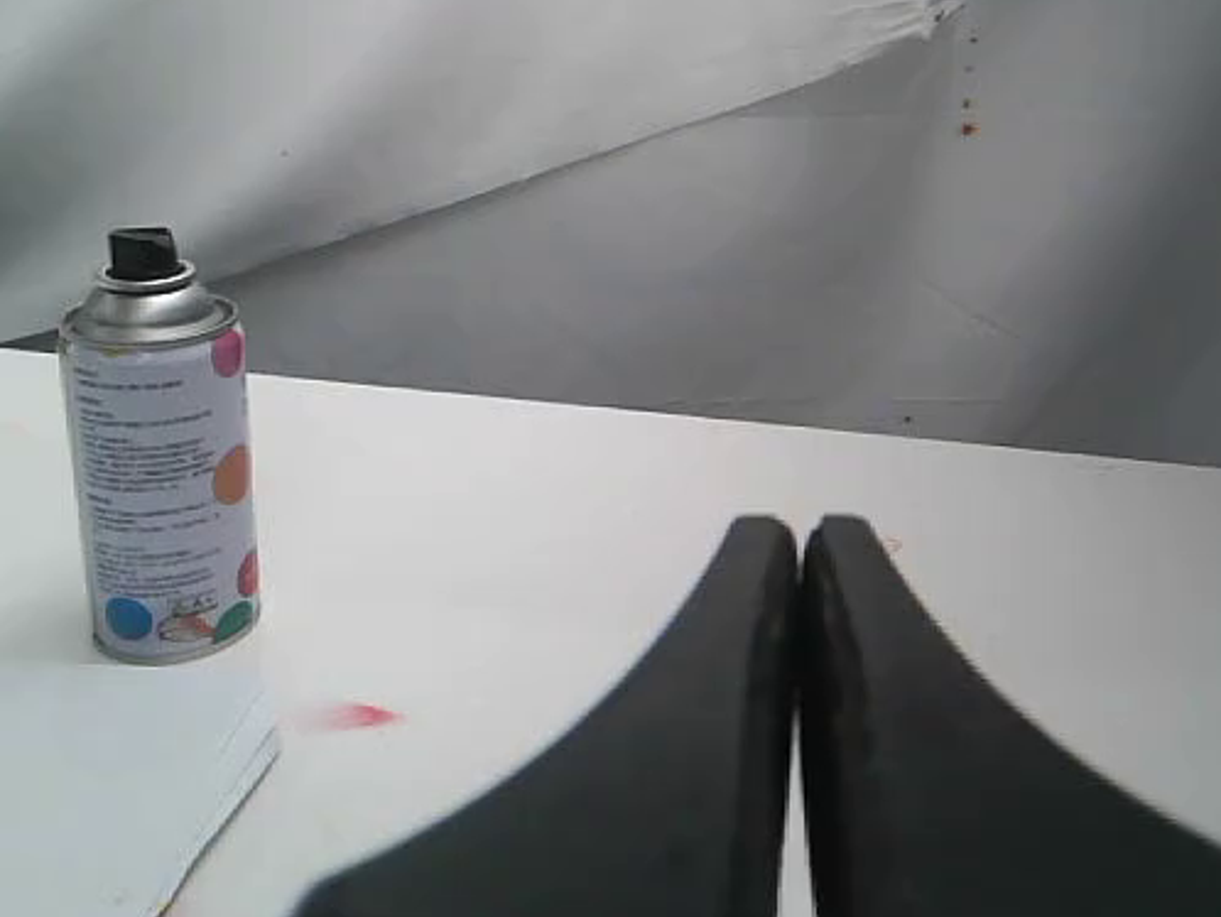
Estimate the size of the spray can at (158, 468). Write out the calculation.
Physical size: about 16.2 cm
Edge pixels: (144, 230), (171, 660)
Apparent size = sqrt((171 - 144)^2 + (660 - 230)^2) = 431 px
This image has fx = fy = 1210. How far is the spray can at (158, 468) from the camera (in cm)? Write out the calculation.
Depth = focal length * physical size / apparent size = 1210 * 16.2 / 431 = 45.5 cm
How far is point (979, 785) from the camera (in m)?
0.070
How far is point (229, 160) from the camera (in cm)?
92.2
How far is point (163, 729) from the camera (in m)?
0.422
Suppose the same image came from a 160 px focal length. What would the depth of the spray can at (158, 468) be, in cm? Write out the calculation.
Depth = focal length * physical size / apparent size = 160 * 16.2 / 431 = 6.0 cm
